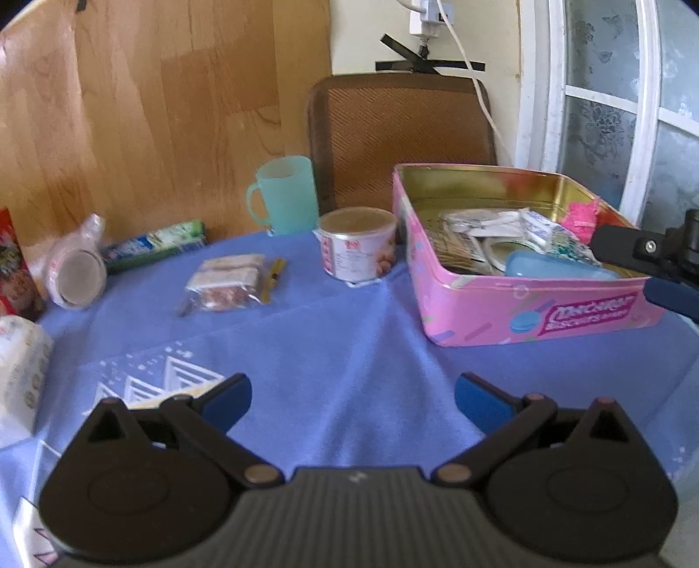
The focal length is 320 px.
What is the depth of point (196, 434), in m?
0.069
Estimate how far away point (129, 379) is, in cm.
23.5
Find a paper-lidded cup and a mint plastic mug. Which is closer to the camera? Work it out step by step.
Paper-lidded cup: pixel (358, 248), depth ≈ 31.6 cm
Mint plastic mug: pixel (284, 194), depth ≈ 42.0 cm
Compare the depths: 31.6 < 42.0
Closer: paper-lidded cup
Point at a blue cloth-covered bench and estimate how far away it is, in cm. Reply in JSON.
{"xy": [332, 350], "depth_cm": 25.8}
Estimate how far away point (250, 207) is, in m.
0.436
